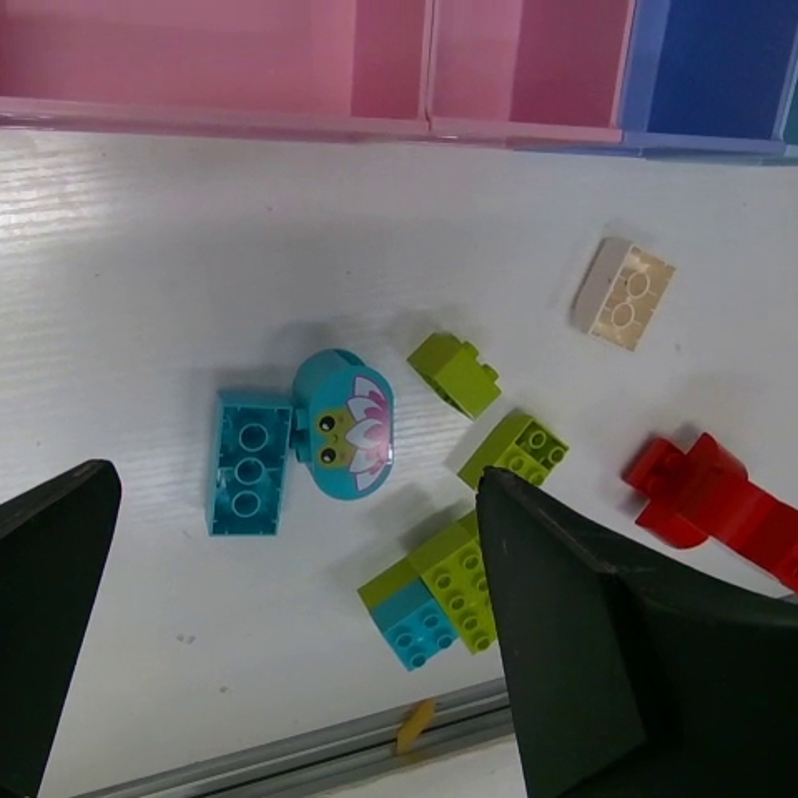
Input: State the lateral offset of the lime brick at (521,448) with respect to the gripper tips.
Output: Looks like 109 mm to the right.
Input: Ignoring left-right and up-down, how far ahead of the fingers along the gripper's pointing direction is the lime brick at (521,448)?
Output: About 111 mm along the axis.
